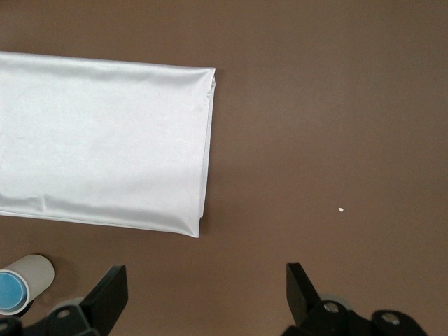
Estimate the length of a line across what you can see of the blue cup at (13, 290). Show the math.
True size ≈ 7.0 cm
Endpoints: (13, 274), (13, 310)
Size in the image = 310 − 274 = 36 px
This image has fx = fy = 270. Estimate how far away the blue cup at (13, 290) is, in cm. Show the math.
Distance from the camera = focal length × true size / size in the image = 270 × 7.0 / 36 = 52.5 cm
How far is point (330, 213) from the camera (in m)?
0.570
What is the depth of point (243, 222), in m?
0.581
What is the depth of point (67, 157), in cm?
58.0
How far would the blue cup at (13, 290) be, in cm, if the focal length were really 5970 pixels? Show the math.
Distance from the camera = focal length × true size / size in the image = 5970 × 7.0 / 36 = 1160.8 cm
